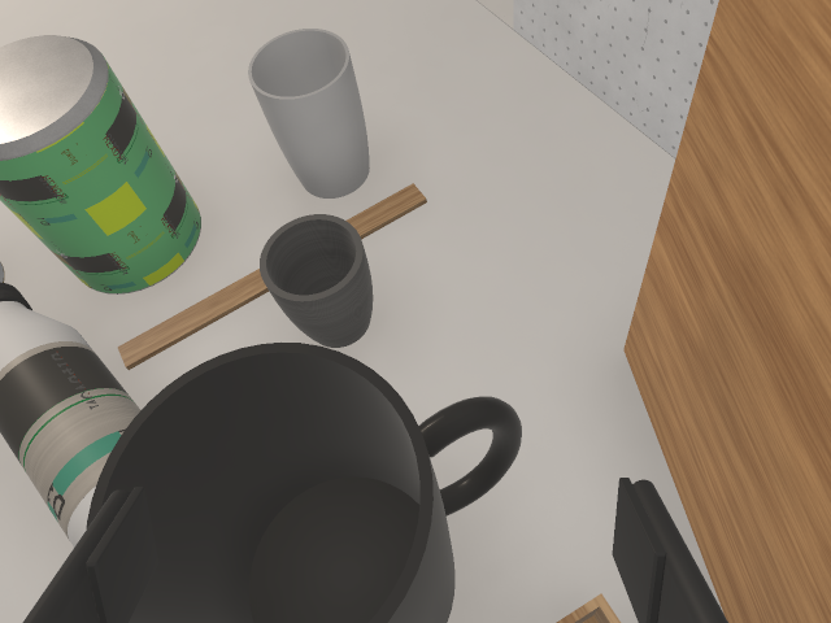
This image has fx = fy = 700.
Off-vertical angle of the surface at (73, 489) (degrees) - 70 degrees
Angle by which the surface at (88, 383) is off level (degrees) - 46 degrees
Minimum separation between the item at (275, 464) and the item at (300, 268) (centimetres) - 5.4 cm
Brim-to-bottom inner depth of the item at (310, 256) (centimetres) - 4.9 cm
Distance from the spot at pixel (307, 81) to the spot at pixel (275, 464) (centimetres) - 20.7 cm
